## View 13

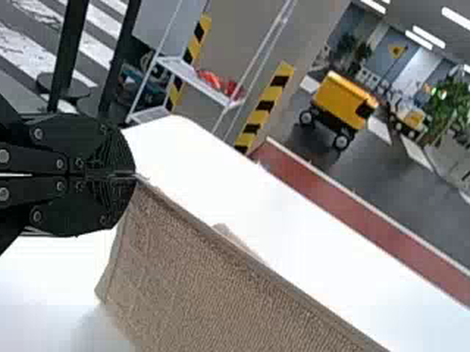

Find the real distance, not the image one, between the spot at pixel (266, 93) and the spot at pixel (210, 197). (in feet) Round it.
approx. 6 feet

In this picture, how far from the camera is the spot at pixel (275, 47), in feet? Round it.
approx. 6 feet

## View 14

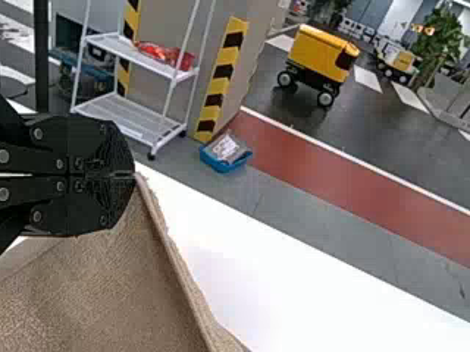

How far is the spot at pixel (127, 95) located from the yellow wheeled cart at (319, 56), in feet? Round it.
approx. 8 feet

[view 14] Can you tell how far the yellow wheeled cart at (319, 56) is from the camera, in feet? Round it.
approx. 12 feet

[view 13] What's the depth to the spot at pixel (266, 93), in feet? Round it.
approx. 7 feet

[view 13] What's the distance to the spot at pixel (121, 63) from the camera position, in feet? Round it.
approx. 6 feet

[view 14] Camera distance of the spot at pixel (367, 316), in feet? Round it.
approx. 1 foot

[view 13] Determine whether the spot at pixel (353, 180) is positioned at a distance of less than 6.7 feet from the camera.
no

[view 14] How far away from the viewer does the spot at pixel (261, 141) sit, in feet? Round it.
approx. 8 feet

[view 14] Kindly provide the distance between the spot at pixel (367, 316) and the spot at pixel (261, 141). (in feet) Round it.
approx. 7 feet

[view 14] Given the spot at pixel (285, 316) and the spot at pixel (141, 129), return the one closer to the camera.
the spot at pixel (285, 316)

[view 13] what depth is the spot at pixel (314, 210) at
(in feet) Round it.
approx. 2 feet

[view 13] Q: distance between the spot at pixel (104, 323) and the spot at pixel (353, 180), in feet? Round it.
approx. 11 feet

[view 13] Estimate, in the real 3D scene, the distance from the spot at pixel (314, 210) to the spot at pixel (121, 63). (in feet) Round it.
approx. 6 feet

